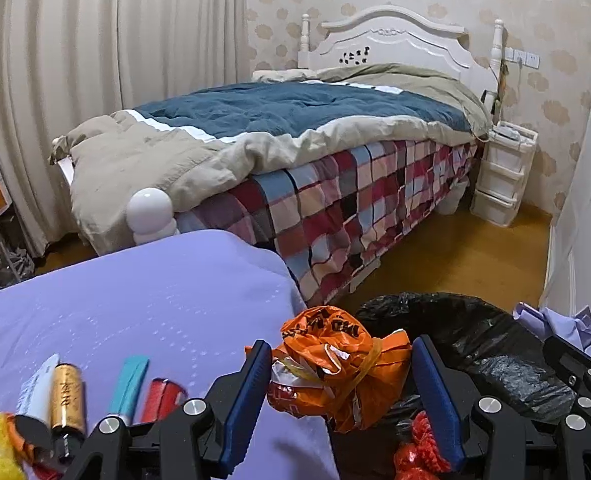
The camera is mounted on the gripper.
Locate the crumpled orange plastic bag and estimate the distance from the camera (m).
(337, 364), 0.099 m

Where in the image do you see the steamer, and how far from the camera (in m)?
I can't see the steamer here.

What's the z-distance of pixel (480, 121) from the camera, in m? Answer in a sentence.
The distance from the camera to pixel (480, 121) comes out to 1.292 m.

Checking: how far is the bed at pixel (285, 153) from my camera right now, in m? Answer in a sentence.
From the look of it, the bed at pixel (285, 153) is 0.516 m from the camera.

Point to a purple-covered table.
(145, 303)

